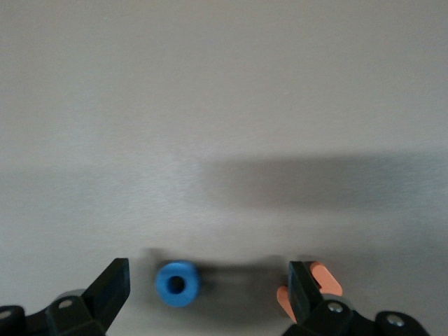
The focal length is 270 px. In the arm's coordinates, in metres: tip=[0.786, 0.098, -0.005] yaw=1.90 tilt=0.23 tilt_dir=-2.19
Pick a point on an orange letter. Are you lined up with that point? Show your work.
Orange letter: pixel (322, 279)
Where the gripper would land: (208, 273)
Gap right in the picture ≈ 0.064 m
Gap up in the picture ≈ 0.002 m
Picture right, in the arm's axes = (cos(yaw), sin(yaw)) = (cos(1.90), sin(1.90)) = (-0.323, 0.946)
Picture up, in the arm's axes = (-sin(yaw), cos(yaw)) = (-0.946, -0.323)
Move = gap right · picture right + gap up · picture up = 0.064 · (-0.323, 0.946) + 0.002 · (-0.946, -0.323) = (-0.023, 0.060) m
New position = tip + move = (0.786, 0.098) + (-0.023, 0.060) = (0.763, 0.158) m
Length of the move = √((-0.023)² + 0.060²) = 0.064 m
Lined up (within 0.02 m)? 0.064 ≥ 0.02, so no
